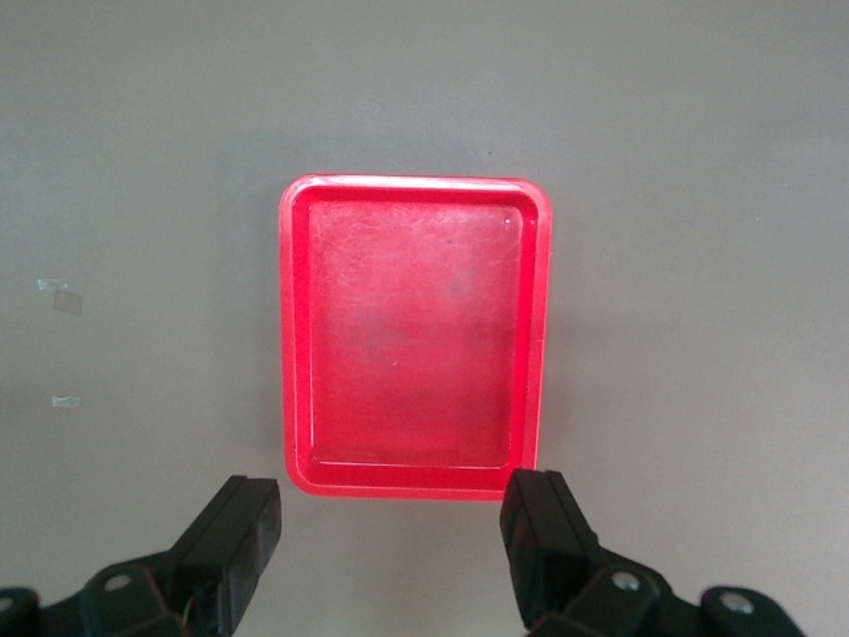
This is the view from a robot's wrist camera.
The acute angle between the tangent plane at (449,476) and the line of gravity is 29 degrees.
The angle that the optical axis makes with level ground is 80 degrees.
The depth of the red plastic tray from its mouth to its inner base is 2.6 cm.
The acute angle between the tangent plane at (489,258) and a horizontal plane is 0 degrees.
